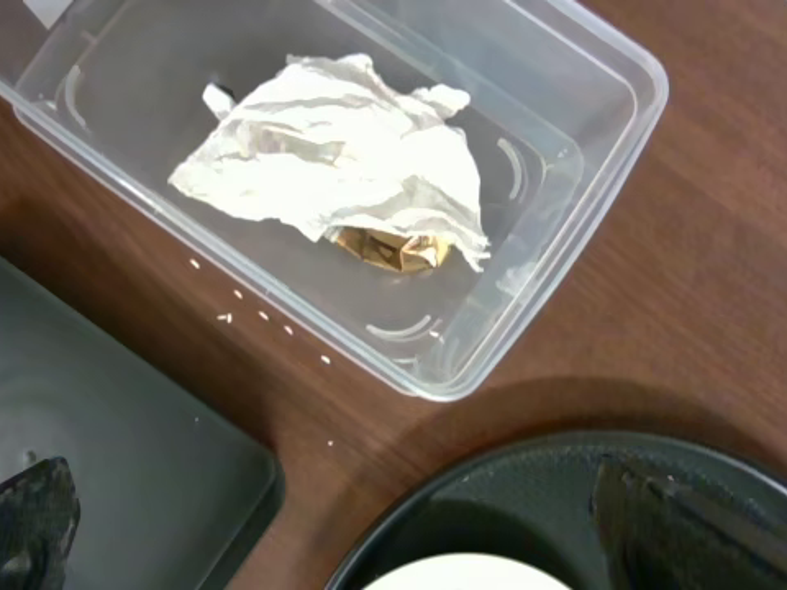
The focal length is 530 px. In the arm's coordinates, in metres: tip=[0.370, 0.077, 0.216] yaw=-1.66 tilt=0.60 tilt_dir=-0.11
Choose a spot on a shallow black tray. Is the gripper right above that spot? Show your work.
Shallow black tray: pixel (504, 507)
Spot straight below the gripper: (331, 408)
Offset right in the picture ≈ 0.101 m
Offset up in the picture ≈ -0.056 m
Picture right, in the arm's axes = (cos(yaw), sin(yaw)) = (cos(-1.66), sin(-1.66)) = (-0.089, -0.996)
Picture up, in the arm's axes = (-sin(yaw), cos(yaw)) = (0.996, -0.089)
Move = offset right × picture right + offset up × picture up = 0.101 × (-0.089, -0.996) + (-0.056) × (0.996, -0.089) = (-0.065, -0.096) m
Target = tip + move = (0.370, 0.077) + (-0.065, -0.096) = (0.305, -0.019) m
Length of the move = √((-0.065)² + (-0.096)²) = 0.116 m
Lined up (within 0.02 m)? 0.116 ≥ 0.02, so no
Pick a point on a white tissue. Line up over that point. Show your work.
White tissue: pixel (332, 154)
Spot straight below the gripper: (331, 408)
Offset right in the picture ≈ -0.002 m
Offset up in the picture ≈ 0.139 m
Picture right, in the arm's axes = (cos(yaw), sin(yaw)) = (cos(-1.66), sin(-1.66)) = (-0.089, -0.996)
Picture up, in the arm's axes = (-sin(yaw), cos(yaw)) = (0.996, -0.089)
Move = offset right × picture right + offset up × picture up = -0.002 × (-0.089, -0.996) + 0.139 × (0.996, -0.089) = (0.139, -0.010) m
Target = tip + move = (0.370, 0.077) + (0.139, -0.010) = (0.509, 0.067) m
Length of the move = √(0.139² + (-0.010)²) = 0.139 m
Lined up before moving (within 0.02 m)? 0.139 ≥ 0.02, so no
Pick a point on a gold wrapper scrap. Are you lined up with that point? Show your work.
Gold wrapper scrap: pixel (405, 254)
Spot straight below the gripper: (331, 408)
Offset right in the picture ≈ 0.040 m
Offset up in the picture ≈ 0.087 m
Picture right, in the arm's axes = (cos(yaw), sin(yaw)) = (cos(-1.66), sin(-1.66)) = (-0.089, -0.996)
Picture up, in the arm's axes = (-sin(yaw), cos(yaw)) = (0.996, -0.089)
Move = offset right × picture right + offset up × picture up = 0.040 × (-0.089, -0.996) + 0.087 × (0.996, -0.089) = (0.083, -0.048) m
Target = tip + move = (0.370, 0.077) + (0.083, -0.048) = (0.453, 0.029) m
Length of the move = √(0.083² + (-0.048)²) = 0.096 m
Lined up (within 0.02 m)? 0.096 ≥ 0.02, so no
